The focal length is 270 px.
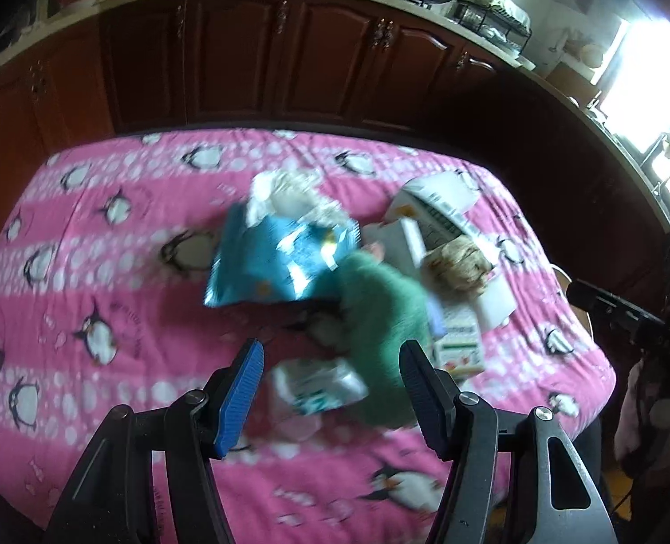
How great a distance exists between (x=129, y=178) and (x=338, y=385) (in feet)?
1.024

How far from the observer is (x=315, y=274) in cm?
20.0

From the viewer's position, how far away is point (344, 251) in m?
0.229

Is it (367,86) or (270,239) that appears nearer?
(270,239)

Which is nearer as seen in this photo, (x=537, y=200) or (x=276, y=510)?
(x=276, y=510)

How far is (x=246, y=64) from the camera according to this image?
0.848m

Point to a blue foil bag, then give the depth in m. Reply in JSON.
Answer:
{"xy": [277, 260], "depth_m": 0.182}

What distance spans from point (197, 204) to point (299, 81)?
1.068 m

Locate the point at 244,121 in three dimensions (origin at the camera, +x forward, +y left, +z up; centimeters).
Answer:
(109.9, 42.0, 71.3)

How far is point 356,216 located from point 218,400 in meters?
0.244

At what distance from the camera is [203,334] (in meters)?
0.186

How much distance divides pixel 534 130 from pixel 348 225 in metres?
1.453

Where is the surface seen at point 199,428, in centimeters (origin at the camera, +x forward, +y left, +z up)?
(6.2, 3.9, -4.5)

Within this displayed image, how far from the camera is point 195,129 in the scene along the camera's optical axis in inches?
41.31

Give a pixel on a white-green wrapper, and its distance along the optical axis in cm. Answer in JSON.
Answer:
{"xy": [321, 384], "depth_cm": 15.4}

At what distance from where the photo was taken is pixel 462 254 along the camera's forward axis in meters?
0.206

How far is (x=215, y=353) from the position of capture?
18.2cm

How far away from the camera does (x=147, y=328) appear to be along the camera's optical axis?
0.574ft

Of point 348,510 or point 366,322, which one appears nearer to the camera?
point 348,510

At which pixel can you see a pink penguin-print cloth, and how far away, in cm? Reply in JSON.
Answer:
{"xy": [112, 265], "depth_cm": 18.9}
